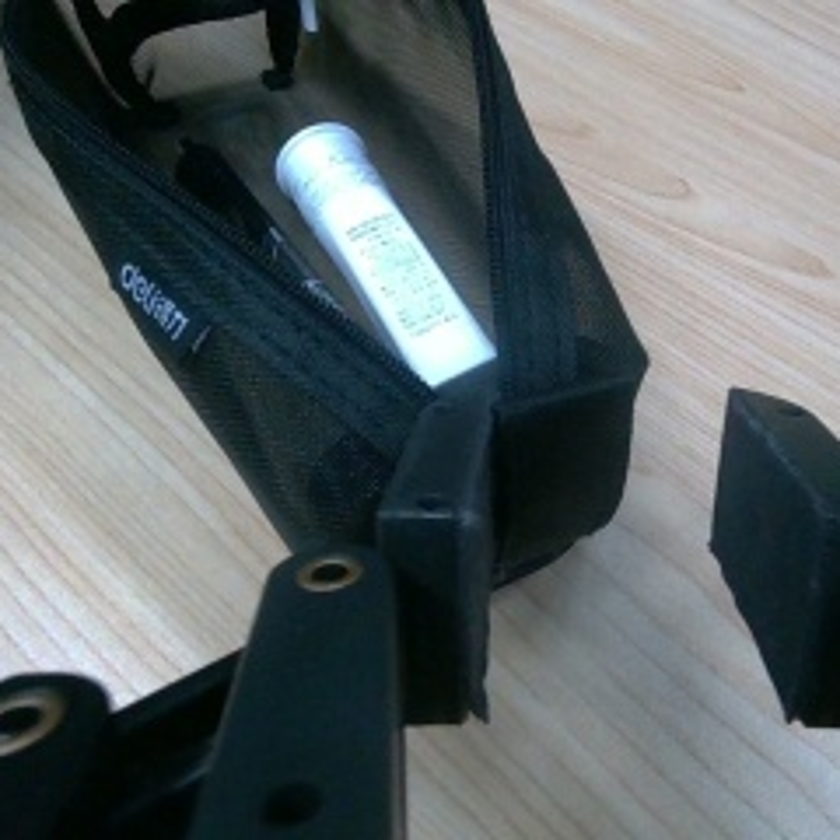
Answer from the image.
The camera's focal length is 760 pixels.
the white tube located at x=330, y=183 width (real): 2 centimeters
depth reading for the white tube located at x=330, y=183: 20 centimeters
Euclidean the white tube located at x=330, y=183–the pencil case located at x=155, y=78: 10 centimeters
